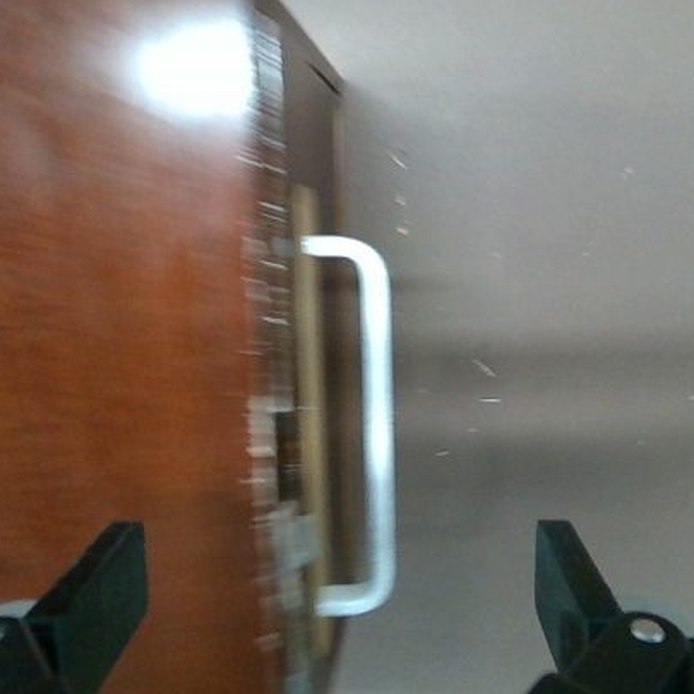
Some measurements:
(1) From this vantage point, how far off is the handle? Measure in cm. Round it. Leave out the unit.
Solution: 32
(2) To center the handle on the gripper's axis, what sideways and vertical motion is required? Measure in cm. Round it.
Solution: left by 1 / down by 10
